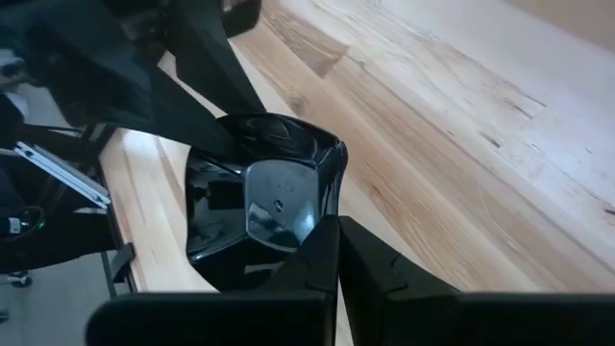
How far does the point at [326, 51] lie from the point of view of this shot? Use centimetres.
The depth is 31.5 centimetres.
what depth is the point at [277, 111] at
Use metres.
0.336 metres from the camera.
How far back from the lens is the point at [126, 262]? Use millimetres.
About 431 millimetres from the camera.
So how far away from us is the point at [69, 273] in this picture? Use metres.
Close to 2.107 metres.
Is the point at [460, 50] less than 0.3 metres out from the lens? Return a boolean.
True
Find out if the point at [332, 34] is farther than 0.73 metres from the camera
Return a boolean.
False
